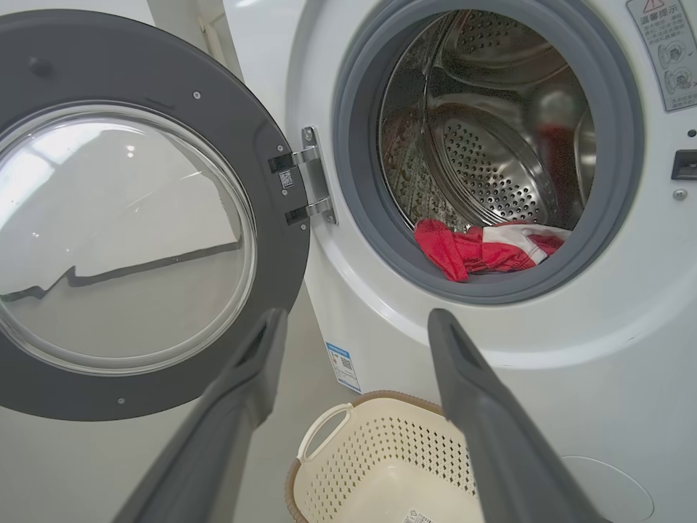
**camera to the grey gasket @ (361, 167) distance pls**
19.1 inches

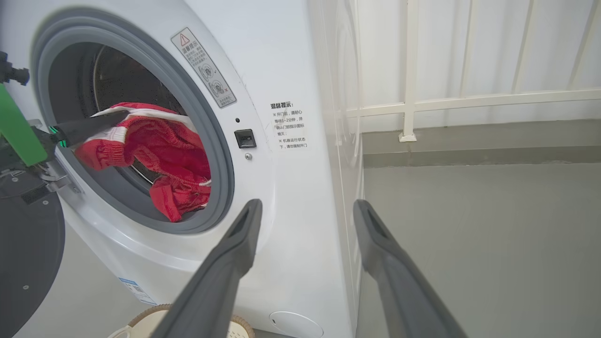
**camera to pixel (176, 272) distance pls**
17.0 inches

